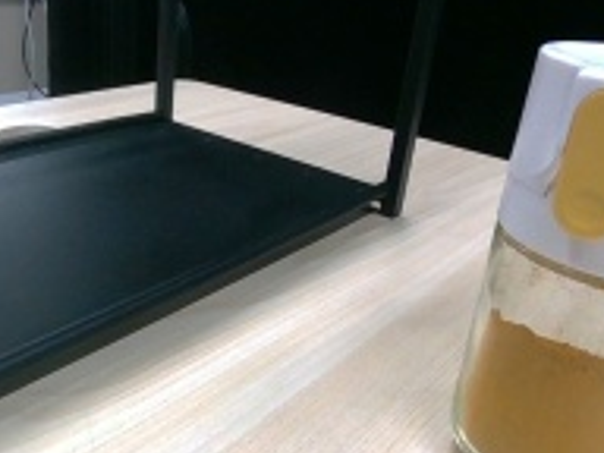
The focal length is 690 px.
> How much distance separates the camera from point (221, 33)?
Estimated at 143.1 cm.
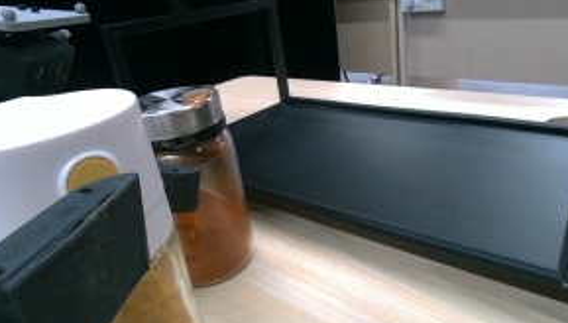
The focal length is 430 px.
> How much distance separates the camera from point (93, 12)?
Estimated at 139.9 cm.
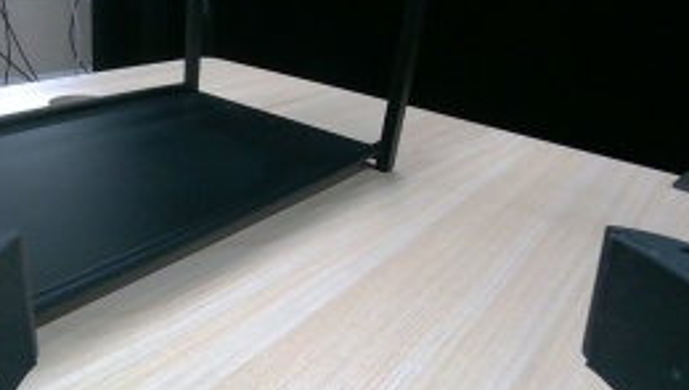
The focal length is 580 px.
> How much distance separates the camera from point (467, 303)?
Estimated at 27.4 cm.
